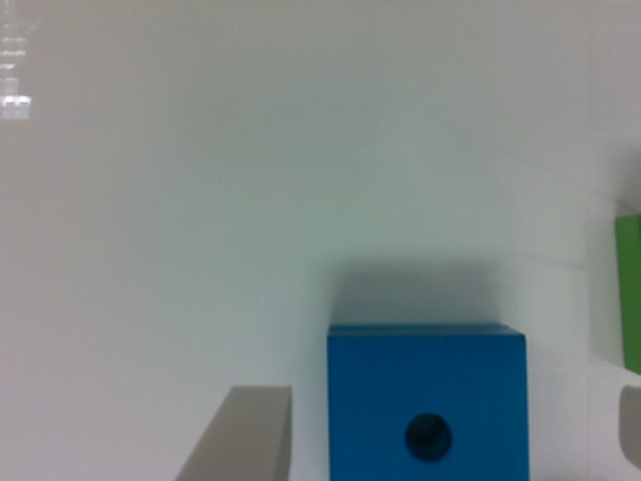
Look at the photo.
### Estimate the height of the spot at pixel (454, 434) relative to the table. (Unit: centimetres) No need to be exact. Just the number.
3

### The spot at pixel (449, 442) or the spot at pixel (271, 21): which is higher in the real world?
spot at pixel (449, 442)

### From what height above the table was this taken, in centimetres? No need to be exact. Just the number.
24

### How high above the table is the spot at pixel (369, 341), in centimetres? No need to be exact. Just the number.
3

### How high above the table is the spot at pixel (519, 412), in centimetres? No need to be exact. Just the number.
3

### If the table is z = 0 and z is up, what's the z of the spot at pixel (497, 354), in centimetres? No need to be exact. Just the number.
3

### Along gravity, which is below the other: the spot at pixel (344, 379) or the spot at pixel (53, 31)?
spot at pixel (53, 31)

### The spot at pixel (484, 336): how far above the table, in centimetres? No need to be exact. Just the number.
3

